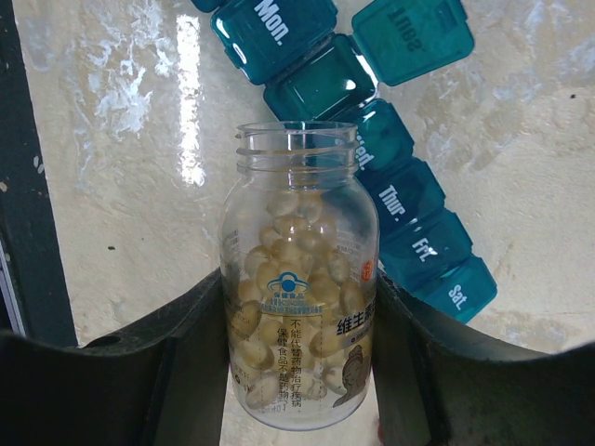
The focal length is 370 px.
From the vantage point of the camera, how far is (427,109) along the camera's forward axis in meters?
0.164

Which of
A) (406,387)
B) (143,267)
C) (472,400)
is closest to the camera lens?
(472,400)

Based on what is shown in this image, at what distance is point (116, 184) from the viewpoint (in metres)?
0.173

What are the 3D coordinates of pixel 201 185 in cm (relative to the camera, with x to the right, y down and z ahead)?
(-4.9, -2.1, 17.5)

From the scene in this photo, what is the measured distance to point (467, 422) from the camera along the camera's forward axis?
6.2 centimetres

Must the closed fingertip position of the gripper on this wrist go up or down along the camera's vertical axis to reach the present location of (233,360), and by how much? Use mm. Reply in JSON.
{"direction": "down", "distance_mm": 25}

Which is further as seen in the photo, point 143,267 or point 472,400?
point 143,267

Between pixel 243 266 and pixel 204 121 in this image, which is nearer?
pixel 243 266

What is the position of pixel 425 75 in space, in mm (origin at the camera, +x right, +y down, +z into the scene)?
(52, -67, 158)

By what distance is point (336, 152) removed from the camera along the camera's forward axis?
0.098 metres

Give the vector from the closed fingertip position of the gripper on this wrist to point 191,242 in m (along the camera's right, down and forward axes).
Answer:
(-0.057, -0.011, 0.038)

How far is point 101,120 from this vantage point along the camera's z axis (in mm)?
160

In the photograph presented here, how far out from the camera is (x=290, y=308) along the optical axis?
102mm

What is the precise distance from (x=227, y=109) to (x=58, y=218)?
0.101m

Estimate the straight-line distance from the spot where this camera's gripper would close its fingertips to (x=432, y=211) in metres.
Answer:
0.063

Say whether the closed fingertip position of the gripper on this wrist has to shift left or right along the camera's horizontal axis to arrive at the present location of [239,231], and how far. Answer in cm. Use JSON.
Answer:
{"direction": "left", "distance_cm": 1.7}

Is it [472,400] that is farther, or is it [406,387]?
[406,387]

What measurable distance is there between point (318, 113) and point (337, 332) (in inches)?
3.33

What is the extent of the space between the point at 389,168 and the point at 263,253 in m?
0.075

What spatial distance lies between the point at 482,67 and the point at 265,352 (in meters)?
0.148

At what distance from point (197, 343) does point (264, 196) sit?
0.136ft

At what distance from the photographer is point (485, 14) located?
14.9 cm

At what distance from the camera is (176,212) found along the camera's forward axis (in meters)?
0.180

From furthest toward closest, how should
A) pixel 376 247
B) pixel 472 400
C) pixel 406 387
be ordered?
pixel 376 247 → pixel 406 387 → pixel 472 400

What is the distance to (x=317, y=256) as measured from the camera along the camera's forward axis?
0.099 m

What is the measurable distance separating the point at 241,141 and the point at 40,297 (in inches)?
6.69

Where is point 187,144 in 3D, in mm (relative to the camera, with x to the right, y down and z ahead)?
(-54, -38, 166)
